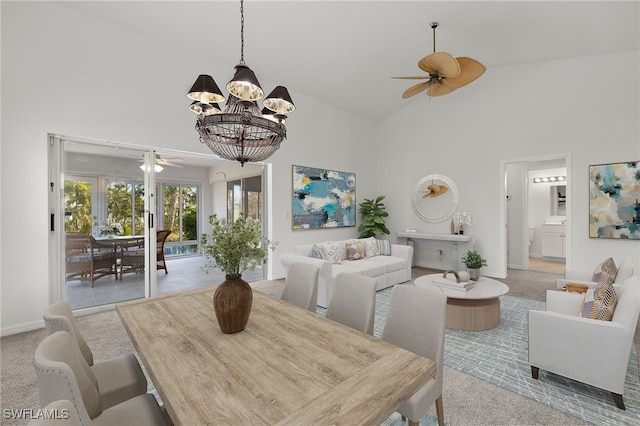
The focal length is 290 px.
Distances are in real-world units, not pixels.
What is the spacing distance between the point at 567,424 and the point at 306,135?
18.1ft

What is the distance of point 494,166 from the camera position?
573cm

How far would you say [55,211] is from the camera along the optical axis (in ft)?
11.5

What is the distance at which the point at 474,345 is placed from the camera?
2822 millimetres

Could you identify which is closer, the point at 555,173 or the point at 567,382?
the point at 567,382

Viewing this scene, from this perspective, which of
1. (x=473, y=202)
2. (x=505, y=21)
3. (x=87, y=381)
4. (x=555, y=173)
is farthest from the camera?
(x=555, y=173)

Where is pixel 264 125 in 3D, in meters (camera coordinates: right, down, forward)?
(-0.39, -0.62, 2.03)

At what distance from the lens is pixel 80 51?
356 centimetres

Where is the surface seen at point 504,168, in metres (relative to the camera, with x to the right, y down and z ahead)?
(3.64, -0.88, 5.63)

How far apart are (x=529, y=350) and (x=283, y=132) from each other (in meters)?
2.60

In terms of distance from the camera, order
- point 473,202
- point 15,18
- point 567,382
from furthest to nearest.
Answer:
point 473,202 → point 15,18 → point 567,382

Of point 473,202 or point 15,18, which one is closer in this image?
point 15,18

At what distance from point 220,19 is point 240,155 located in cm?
252

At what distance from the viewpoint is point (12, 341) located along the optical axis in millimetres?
2986

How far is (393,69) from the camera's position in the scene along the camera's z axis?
5363 mm

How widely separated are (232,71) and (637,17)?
5.79 metres

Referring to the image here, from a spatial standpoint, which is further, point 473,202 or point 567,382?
point 473,202

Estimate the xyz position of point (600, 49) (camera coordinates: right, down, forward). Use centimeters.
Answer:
(445, -259, 453)

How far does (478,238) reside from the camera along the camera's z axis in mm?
5918

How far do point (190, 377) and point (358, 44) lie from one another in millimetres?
4875

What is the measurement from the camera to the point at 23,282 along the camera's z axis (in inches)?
129

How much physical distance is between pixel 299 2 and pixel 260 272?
477cm

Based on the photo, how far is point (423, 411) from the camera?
4.60 ft
